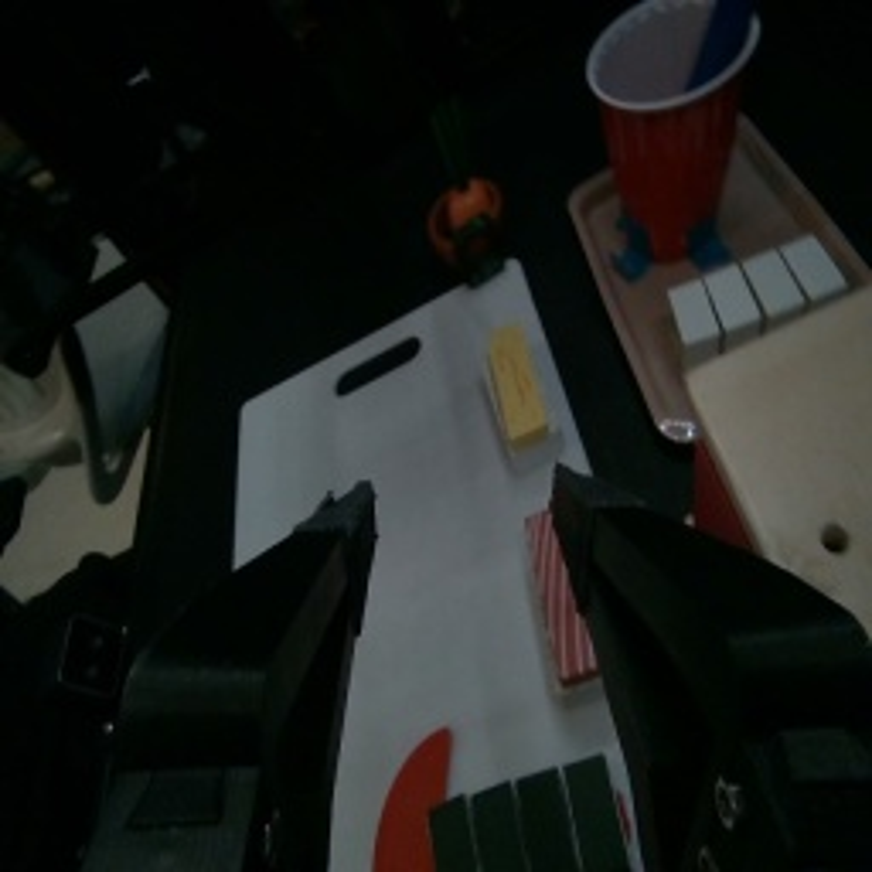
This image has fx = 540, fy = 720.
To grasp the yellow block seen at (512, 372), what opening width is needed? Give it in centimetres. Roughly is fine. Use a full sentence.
The real width of the yellow block seen at (512, 372) is roughly 3 cm.
